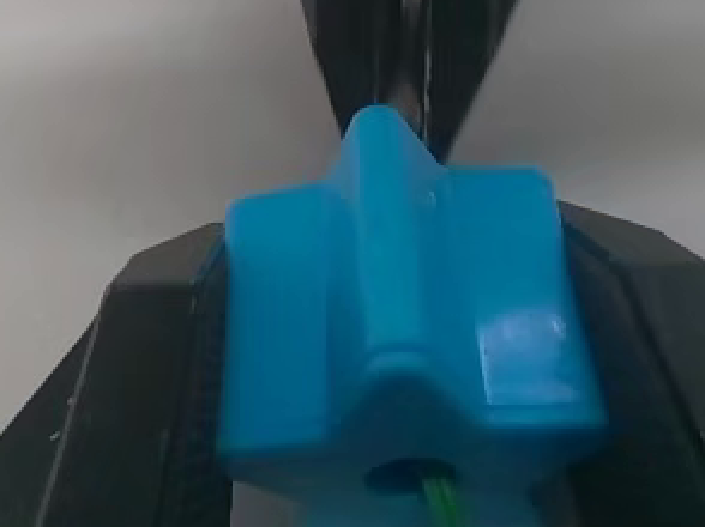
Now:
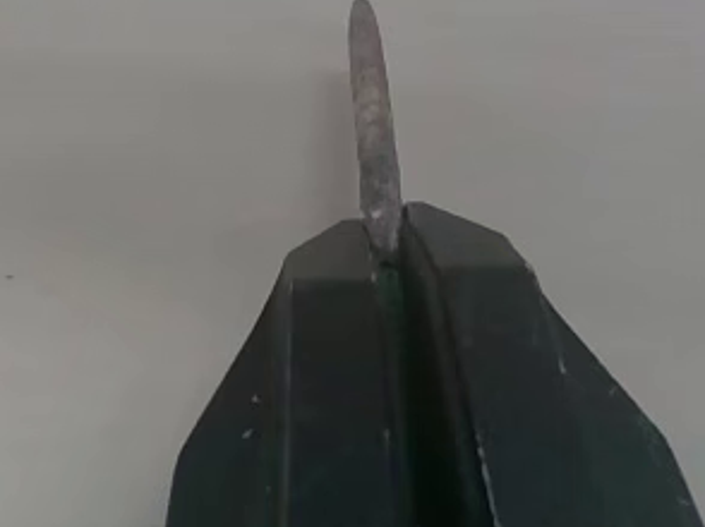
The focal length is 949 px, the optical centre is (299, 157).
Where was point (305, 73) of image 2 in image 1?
hidden
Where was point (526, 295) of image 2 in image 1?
on the gripper
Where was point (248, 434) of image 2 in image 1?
on the gripper
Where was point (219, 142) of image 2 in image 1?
hidden
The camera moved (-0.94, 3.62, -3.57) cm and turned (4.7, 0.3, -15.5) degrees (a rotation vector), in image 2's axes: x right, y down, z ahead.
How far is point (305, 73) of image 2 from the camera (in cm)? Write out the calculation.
Same point in image 1: hidden, so can't triangulate
Estimated depth ≈ 14.2 cm
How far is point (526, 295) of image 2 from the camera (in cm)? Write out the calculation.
Same point in image 1: it moves with the camera, so can't triangulate
Estimated depth ≈ 7.7 cm
